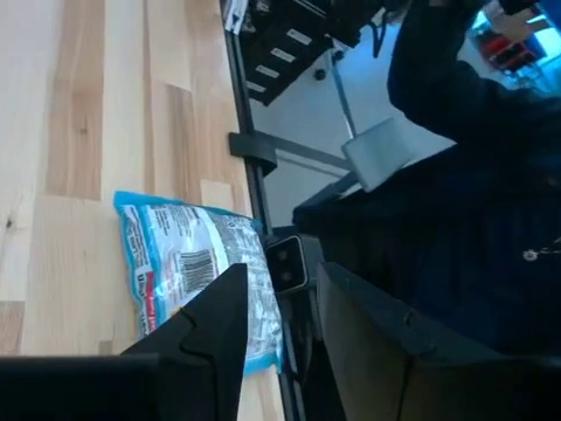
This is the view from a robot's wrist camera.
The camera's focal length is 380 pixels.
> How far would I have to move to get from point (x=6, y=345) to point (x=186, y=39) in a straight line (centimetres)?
33.9 centimetres.
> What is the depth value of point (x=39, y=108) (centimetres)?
27.0 centimetres.
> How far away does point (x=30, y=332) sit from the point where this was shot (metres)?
0.212 metres.
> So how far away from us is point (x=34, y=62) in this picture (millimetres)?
282 millimetres.
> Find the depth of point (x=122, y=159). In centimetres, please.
29.8 centimetres.
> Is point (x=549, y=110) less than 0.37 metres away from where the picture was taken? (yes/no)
No.
